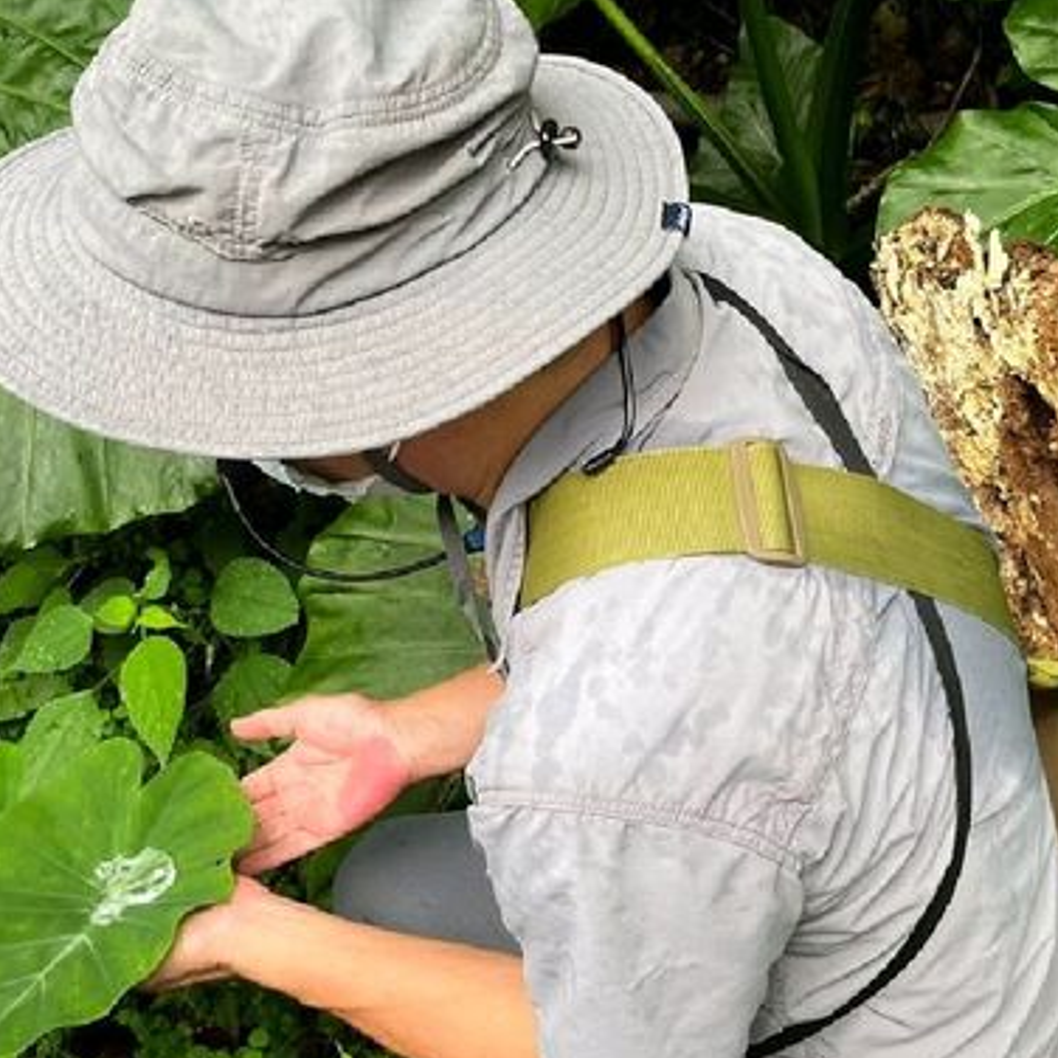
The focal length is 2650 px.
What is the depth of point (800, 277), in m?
1.380
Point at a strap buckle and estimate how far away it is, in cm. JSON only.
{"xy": [766, 502], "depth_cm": 121.7}
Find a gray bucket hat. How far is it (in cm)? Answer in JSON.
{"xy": [310, 204], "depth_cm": 111.0}
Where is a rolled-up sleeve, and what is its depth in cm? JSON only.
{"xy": [637, 960], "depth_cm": 122.9}
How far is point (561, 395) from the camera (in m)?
1.258
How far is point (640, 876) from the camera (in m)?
1.207
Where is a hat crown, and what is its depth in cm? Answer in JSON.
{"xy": [308, 91], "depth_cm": 110.1}
